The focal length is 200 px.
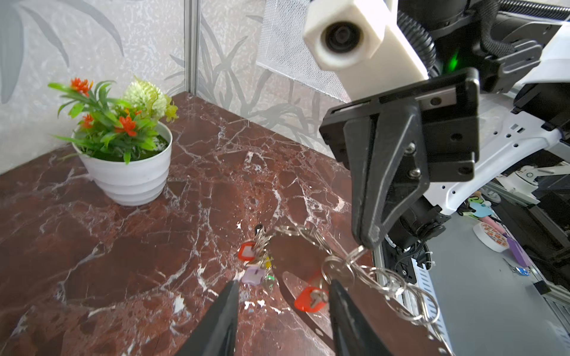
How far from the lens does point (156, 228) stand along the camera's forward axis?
357 millimetres

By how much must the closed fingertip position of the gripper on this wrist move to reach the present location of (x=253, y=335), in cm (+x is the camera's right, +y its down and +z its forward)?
(-4.5, 16.8, 20.1)

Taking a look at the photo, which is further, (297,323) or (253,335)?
(297,323)

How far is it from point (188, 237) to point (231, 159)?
240 millimetres

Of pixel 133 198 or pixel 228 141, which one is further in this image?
pixel 228 141

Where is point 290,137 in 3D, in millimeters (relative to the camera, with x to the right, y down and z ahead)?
(26, -145, 785)

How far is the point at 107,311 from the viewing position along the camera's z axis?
263mm

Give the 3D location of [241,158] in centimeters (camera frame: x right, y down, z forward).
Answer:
(-12.0, -5.0, 56.7)

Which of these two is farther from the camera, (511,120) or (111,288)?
(511,120)

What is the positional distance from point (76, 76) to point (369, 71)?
0.580m

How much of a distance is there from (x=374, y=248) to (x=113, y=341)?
0.331 metres

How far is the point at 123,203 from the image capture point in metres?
0.358

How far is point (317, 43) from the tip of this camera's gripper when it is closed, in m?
0.117

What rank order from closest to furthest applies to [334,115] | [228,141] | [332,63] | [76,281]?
[332,63], [334,115], [76,281], [228,141]

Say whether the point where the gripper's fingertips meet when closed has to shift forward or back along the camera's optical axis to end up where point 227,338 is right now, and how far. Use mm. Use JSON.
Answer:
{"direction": "back", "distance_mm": 17}

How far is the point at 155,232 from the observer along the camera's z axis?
0.352m

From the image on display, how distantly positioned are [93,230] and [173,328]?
200mm

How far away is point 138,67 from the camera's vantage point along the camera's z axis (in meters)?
0.544

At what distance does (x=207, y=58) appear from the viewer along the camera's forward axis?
705mm

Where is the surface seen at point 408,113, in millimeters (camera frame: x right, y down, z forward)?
(76, -36, 122)

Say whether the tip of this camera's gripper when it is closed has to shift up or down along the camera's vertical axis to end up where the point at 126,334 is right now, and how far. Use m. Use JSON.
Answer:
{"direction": "down", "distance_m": 0.137}

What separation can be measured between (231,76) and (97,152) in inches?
21.05

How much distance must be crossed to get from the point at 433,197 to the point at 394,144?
1.254ft

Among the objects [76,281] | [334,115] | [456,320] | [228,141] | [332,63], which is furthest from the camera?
[228,141]

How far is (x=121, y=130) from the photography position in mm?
281

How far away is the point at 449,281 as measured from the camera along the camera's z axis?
487 millimetres

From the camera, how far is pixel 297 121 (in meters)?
0.748
